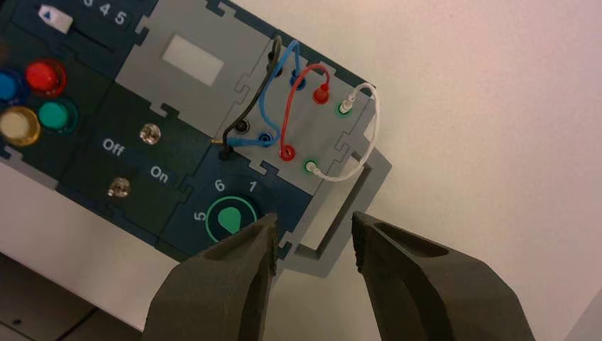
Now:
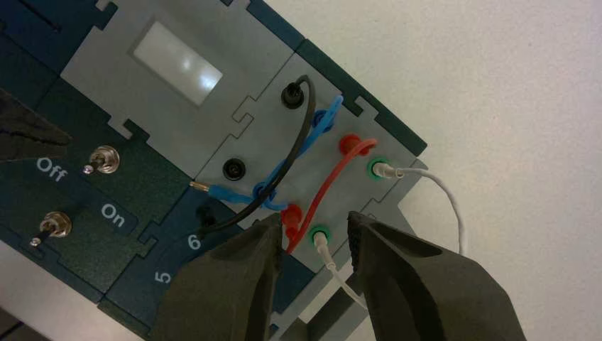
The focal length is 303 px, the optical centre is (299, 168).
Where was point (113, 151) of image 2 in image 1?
[155, 127]
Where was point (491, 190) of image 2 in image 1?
[449, 131]
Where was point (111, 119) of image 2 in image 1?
[152, 105]
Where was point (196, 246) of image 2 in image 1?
[221, 188]
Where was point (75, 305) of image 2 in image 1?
[129, 281]
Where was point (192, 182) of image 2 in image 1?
[212, 140]
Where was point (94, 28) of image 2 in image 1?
[135, 45]
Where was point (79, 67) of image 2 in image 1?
[126, 74]
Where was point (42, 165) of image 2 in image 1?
[107, 145]
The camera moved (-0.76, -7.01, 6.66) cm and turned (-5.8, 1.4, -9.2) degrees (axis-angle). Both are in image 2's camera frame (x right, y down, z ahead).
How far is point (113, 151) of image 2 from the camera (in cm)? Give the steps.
Match in image 1: (155, 127)
Lens distortion: small
Without the rotation = (155, 127) rotated by (5.8, -1.4, 9.2) degrees = (154, 71)
Disparity in y = 71 - 151 = -80 px
Pixels from centre = 71 - 168 = -97 px
Depth = (focal length * move down - pixels from centre * move ahead) / disparity = (303 * (-7.01) - (-97) * 6.66) / (-80) = (-2124.03 - (-646.02)) / (-80) = -1478.01 / (-80) = 18.5 cm
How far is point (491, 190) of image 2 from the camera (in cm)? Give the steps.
Match in image 1: (449, 131)
Lens distortion: small
Without the rotation = (449, 131) rotated by (5.8, -1.4, 9.2) degrees = (448, 124)
Disparity in y = 124 - 190 = -66 px
Pixels from centre = 124 - 168 = -44 px
Depth = (focal length * move down - pixels from centre * move ahead) / disparity = (303 * (-7.01) - (-44) * 6.66) / (-66) = (-2124.03 - (-293.04)) / (-66) = -1830.99 / (-66) = 27.7 cm
